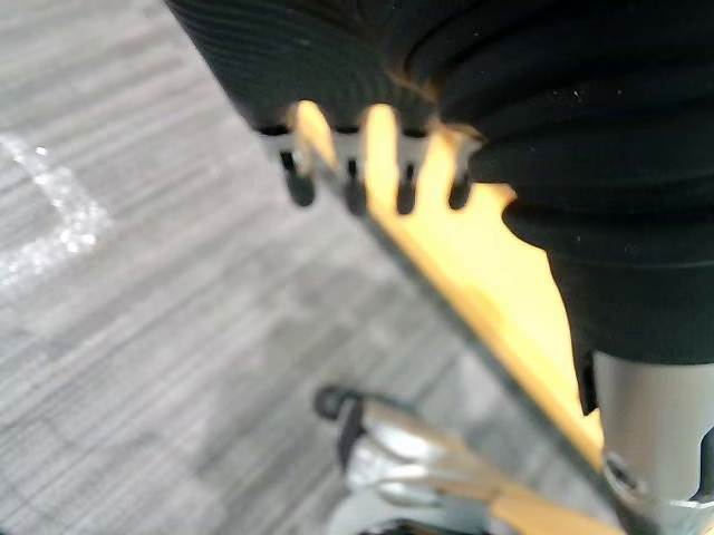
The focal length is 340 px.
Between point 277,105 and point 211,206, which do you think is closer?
point 277,105

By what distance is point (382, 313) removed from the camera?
55.9 cm

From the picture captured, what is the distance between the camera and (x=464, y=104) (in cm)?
6.1

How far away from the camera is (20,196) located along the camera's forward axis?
0.499 m

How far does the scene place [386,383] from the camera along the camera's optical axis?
52.6cm

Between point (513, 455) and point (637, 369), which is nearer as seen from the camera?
point (637, 369)

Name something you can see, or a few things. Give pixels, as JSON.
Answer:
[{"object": "yellow shelf", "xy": [490, 279]}]

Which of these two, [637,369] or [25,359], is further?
[25,359]

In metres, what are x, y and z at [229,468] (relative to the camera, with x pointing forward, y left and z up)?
(0.455, 0.187, -0.260)

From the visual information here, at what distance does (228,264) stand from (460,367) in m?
0.414

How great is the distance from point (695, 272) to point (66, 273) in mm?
652

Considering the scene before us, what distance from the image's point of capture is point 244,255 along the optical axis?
54.1cm

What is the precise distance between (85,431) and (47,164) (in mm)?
411

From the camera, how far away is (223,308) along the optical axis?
0.513 m

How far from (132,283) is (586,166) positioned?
1.916 feet

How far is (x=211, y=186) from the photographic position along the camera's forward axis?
0.564 meters

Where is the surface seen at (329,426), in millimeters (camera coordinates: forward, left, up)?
(493, 55, -220)

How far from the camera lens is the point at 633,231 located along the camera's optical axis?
0.250ft
